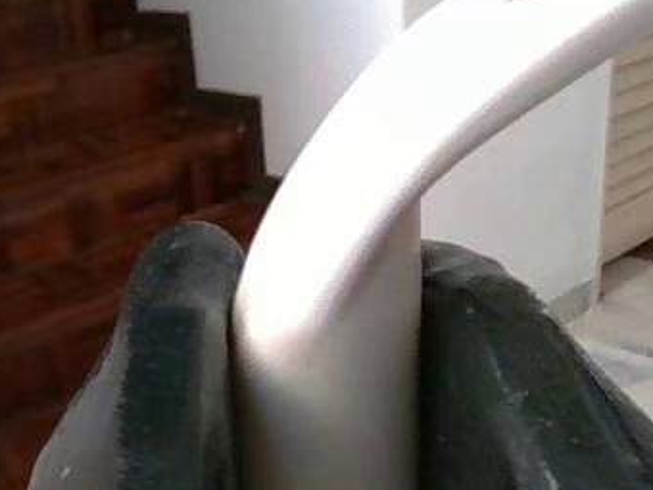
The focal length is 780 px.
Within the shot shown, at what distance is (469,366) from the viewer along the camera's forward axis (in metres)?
0.07

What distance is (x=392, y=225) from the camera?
68 millimetres

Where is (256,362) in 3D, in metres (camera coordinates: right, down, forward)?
(-0.007, 0.011, 0.072)

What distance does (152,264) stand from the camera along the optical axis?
0.247ft

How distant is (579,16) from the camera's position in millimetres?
65

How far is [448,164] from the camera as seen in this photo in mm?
67

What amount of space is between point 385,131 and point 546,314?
0.02 m

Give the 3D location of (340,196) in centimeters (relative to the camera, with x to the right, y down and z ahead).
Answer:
(0.1, -0.4, 6.7)

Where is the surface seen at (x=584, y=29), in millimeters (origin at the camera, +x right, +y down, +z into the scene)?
(20, -17, 64)

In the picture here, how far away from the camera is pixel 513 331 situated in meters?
0.07

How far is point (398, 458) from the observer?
0.259 ft

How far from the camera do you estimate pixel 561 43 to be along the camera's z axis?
0.210 feet

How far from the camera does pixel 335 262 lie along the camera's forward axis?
0.217ft
